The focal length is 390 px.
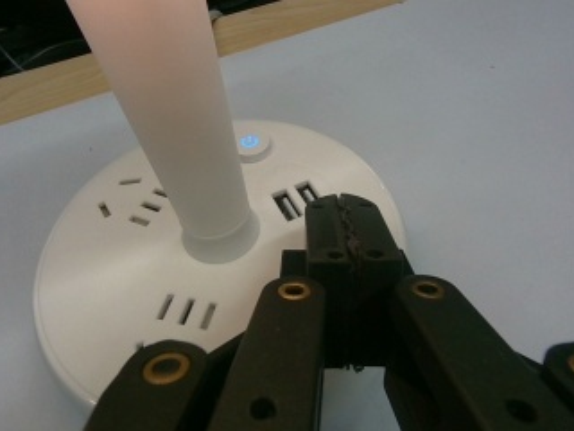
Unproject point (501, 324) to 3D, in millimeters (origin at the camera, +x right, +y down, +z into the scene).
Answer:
(72, 36, 127)

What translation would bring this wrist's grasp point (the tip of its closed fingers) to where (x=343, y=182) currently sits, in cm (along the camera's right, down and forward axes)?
(0.5, -1.8, 2.1)

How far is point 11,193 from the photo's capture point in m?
0.18

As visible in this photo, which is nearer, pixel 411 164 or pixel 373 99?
pixel 411 164

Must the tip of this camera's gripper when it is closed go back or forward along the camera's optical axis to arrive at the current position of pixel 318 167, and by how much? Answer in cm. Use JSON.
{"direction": "forward", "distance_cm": 2.6}

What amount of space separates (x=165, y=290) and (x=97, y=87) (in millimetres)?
208

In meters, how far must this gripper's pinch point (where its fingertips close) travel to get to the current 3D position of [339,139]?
0.09

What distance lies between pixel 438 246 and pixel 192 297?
93 mm

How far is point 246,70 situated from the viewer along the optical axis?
0.766 ft

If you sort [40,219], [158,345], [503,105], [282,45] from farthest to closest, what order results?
[282,45] → [503,105] → [40,219] → [158,345]

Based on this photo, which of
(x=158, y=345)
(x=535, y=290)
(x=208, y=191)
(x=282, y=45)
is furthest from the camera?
(x=282, y=45)

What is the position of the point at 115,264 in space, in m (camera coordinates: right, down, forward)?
(-0.051, 0.015, 0.118)

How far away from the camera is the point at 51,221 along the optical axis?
0.17 m

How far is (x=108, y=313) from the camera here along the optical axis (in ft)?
0.35

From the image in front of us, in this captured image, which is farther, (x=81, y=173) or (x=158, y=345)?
(x=81, y=173)

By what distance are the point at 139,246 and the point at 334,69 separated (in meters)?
0.16

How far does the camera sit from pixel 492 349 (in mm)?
56

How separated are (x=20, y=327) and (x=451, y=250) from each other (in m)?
0.16

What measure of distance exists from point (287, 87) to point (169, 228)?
0.420ft

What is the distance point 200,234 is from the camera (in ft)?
0.36

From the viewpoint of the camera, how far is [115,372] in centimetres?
9.8

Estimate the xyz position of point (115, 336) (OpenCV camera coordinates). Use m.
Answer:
(-0.045, 0.032, 0.104)

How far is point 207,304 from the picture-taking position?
108 mm

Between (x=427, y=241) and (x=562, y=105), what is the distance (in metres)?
0.12

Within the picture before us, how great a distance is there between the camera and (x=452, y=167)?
0.567ft

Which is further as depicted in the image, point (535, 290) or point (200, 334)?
point (535, 290)

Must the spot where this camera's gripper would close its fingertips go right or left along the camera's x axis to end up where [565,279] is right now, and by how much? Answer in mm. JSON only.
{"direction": "right", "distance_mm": 86}
